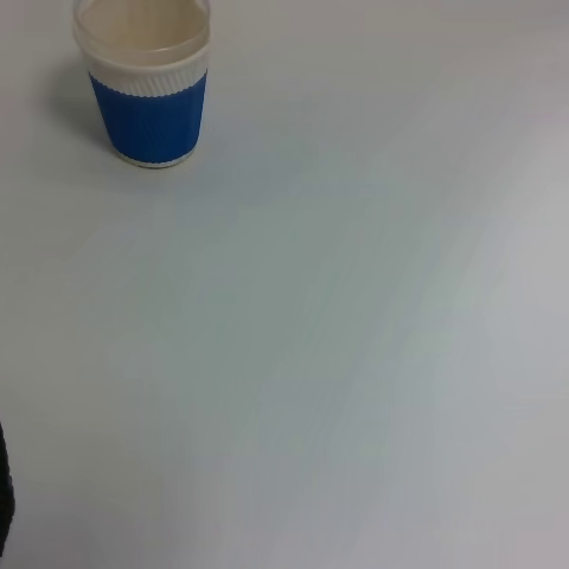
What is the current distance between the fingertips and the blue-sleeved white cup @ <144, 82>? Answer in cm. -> 24.2 centimeters
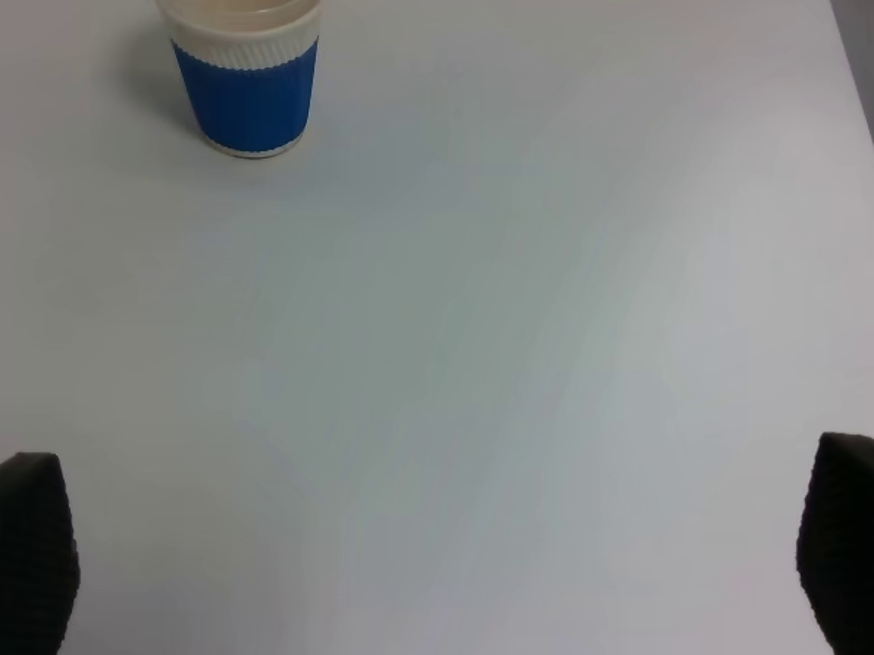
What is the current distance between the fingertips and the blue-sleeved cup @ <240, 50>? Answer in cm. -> 24.2 centimeters
